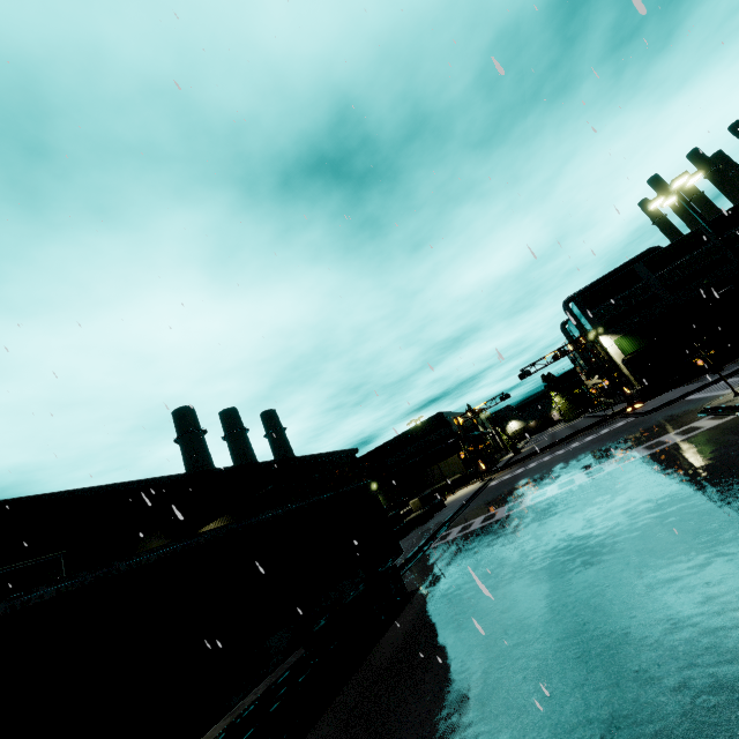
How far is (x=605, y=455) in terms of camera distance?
67.7ft

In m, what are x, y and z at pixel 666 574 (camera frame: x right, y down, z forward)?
(4.98, 3.43, 6.19)

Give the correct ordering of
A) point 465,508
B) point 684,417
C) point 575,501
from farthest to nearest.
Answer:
point 465,508
point 684,417
point 575,501

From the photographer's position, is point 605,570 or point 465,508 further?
point 465,508

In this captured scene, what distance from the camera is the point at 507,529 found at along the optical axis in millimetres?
14891

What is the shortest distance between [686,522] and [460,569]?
6990 millimetres

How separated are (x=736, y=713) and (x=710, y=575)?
279cm

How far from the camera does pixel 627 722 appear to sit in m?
3.87

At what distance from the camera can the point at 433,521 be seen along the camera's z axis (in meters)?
27.6

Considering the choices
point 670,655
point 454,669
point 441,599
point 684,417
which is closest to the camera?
point 670,655

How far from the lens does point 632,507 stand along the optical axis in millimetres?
10219

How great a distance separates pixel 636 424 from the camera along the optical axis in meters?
27.2

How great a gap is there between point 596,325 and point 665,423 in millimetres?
31344

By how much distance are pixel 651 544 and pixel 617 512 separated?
3243mm

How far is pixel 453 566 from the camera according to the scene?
13.4 m

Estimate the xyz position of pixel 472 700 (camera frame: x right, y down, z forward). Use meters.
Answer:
(1.53, 4.89, 5.46)

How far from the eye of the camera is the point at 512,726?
458 cm

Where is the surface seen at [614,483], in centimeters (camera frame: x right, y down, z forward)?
(910, 422, 1371)

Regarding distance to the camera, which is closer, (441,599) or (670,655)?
(670,655)

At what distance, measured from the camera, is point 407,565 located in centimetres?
1739

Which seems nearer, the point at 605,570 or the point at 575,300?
the point at 605,570

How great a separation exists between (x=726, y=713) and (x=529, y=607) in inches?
168

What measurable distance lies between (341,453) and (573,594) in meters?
40.0
